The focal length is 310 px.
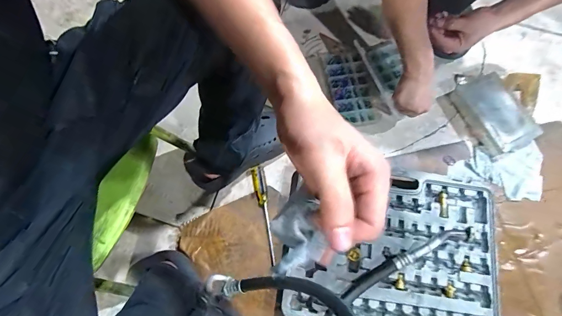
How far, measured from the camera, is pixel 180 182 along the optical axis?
74.1 cm

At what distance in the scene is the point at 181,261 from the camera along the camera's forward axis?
2.108 feet

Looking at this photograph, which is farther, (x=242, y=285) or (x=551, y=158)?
(x=551, y=158)

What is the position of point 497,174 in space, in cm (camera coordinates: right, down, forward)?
(53.7, 4.2, 76.8)

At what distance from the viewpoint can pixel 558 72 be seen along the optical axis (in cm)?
87.0

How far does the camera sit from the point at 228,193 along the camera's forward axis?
72.3 centimetres

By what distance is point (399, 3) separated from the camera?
581 mm

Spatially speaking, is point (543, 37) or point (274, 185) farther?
point (543, 37)

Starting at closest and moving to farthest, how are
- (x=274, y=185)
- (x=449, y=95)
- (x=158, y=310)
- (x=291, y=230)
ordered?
(x=291, y=230), (x=158, y=310), (x=274, y=185), (x=449, y=95)

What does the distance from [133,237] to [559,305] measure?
0.964 metres

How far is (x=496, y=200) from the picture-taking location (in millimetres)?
749

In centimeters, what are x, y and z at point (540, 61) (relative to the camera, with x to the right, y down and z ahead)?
(74.1, -27.7, 88.4)

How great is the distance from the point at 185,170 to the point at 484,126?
2.458 ft

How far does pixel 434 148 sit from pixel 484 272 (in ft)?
0.985

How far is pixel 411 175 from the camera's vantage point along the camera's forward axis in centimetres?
71.8

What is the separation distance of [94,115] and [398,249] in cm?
62.3

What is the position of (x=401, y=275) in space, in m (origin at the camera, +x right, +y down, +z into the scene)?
(0.258, 0.252, 0.666)

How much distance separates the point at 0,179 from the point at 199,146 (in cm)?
33.2

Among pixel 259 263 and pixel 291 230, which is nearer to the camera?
pixel 291 230

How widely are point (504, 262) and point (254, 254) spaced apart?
22.74 inches

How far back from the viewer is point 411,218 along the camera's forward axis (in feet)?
2.311

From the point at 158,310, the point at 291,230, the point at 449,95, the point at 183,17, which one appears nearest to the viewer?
the point at 291,230

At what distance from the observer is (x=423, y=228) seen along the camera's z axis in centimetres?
69.8
